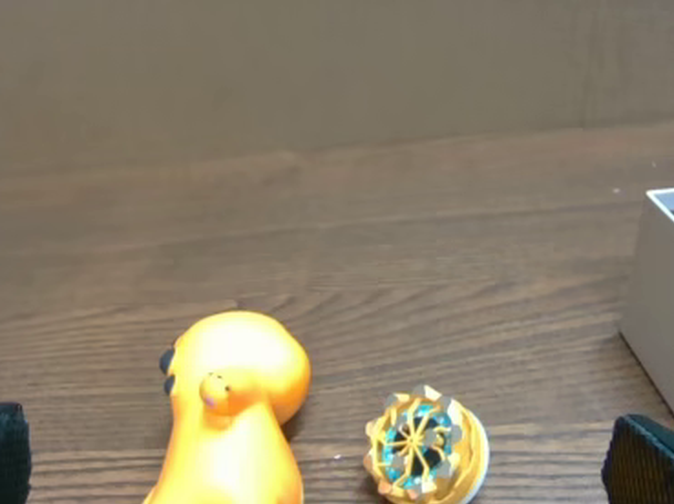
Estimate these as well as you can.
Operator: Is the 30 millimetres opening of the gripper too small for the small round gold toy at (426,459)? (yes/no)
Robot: yes
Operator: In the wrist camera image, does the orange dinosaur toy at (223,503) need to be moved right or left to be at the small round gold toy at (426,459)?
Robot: right
